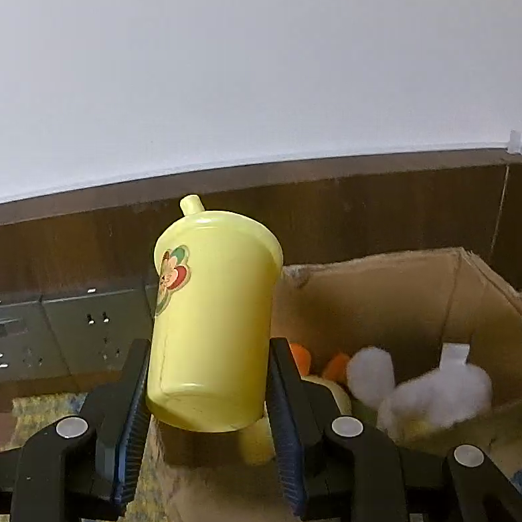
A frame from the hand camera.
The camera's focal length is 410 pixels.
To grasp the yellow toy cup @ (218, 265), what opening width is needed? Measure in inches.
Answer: 1.2 in
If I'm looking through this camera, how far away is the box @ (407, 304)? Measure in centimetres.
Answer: 29.2 cm
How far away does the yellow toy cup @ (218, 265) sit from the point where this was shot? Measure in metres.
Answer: 0.111 m
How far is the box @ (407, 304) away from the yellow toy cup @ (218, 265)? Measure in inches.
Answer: 9.4 in
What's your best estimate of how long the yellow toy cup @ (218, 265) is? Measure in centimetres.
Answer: 6.2 cm
